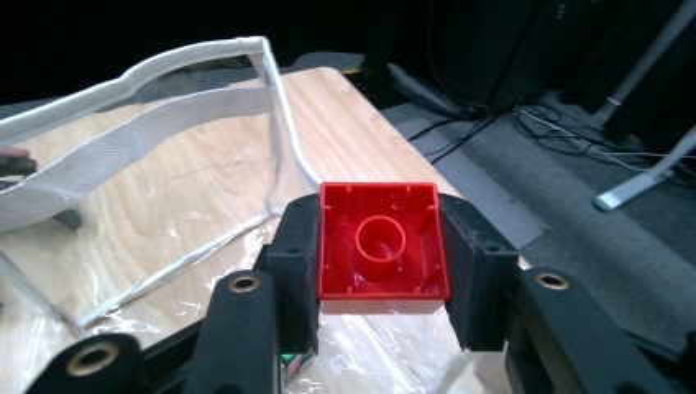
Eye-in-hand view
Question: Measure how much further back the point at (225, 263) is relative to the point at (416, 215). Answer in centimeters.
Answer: 24 centimeters.

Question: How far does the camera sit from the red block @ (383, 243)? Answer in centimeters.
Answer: 10 centimeters.

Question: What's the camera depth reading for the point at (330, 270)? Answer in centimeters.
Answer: 9 centimeters.

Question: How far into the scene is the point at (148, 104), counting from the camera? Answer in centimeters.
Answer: 21 centimeters.

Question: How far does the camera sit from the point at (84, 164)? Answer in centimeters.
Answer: 20 centimeters.

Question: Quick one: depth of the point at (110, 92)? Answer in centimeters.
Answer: 18 centimeters.

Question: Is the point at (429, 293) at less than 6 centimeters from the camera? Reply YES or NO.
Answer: NO.

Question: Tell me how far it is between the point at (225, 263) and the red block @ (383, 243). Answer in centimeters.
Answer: 28 centimeters.

